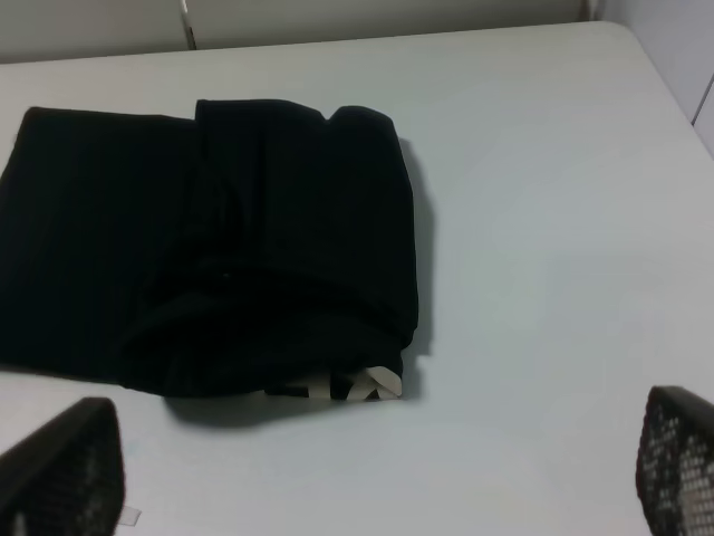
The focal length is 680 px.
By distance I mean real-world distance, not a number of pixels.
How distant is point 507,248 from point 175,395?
0.825 ft

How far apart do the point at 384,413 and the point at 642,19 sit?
0.485 m

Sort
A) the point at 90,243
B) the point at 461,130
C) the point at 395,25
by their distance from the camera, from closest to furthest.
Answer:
the point at 90,243
the point at 461,130
the point at 395,25

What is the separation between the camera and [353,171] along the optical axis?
0.508m

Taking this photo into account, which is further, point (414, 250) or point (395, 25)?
point (395, 25)

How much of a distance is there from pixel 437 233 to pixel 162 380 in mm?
224

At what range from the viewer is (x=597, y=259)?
485mm

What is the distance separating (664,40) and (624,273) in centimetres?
27.1

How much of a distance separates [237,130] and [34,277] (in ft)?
0.594

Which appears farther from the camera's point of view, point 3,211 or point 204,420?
point 3,211

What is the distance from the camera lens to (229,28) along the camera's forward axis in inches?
27.34

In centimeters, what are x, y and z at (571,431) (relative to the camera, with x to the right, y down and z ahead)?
(12.4, 9.5, 40.0)

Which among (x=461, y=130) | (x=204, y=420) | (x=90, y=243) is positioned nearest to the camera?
(x=204, y=420)

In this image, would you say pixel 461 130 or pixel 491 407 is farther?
pixel 461 130

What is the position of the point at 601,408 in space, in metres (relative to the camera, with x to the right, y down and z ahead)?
(0.145, 0.083, 0.409)

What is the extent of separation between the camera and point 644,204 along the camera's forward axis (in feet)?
1.705

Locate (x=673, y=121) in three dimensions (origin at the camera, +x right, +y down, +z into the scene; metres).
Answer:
(0.268, -0.126, 0.586)

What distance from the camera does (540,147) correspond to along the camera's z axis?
1.857ft

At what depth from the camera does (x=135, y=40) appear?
69.6cm

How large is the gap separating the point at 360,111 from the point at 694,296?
28.1 cm

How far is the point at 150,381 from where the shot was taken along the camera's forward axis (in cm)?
39.2

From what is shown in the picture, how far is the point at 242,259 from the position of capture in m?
0.440

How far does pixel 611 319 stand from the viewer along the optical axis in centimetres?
45.0
